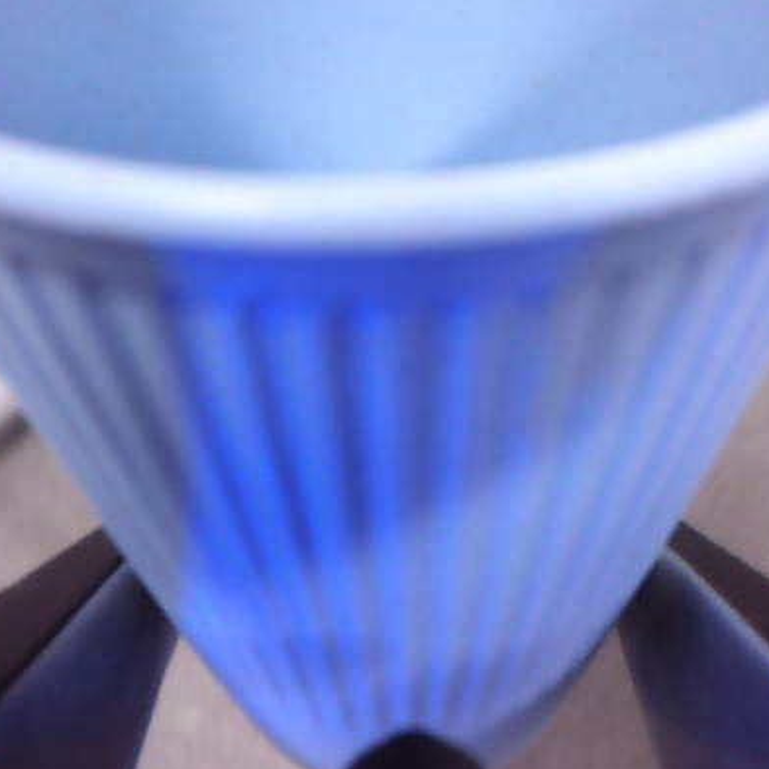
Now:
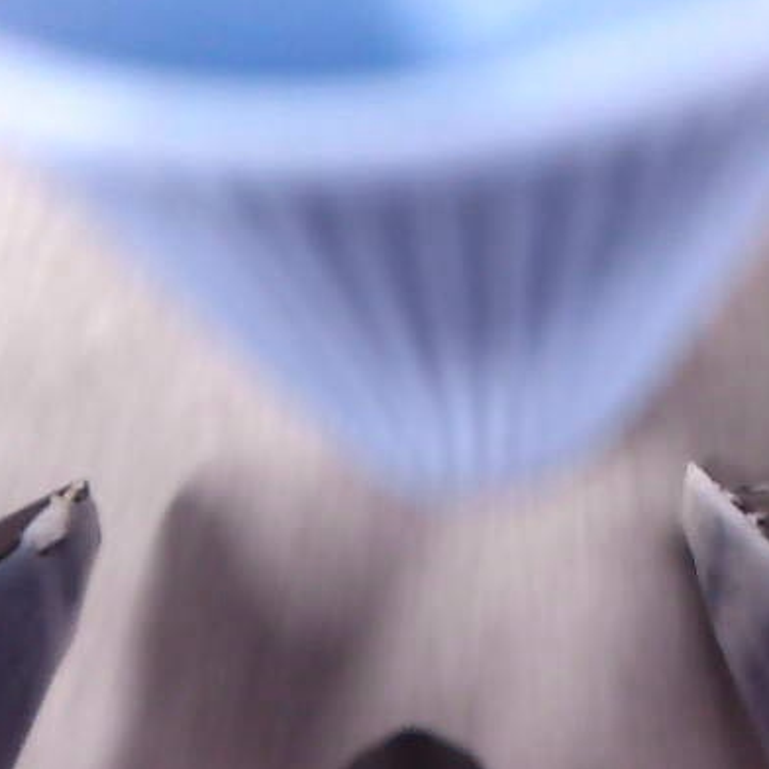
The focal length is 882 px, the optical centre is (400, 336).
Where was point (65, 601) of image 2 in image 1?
on the gripper
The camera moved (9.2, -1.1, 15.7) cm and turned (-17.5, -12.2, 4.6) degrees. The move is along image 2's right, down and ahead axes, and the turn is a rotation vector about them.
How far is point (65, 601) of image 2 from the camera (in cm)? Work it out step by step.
Same point in image 1: it moves with the camera, so can't triangulate
Depth ~ 9.2 cm
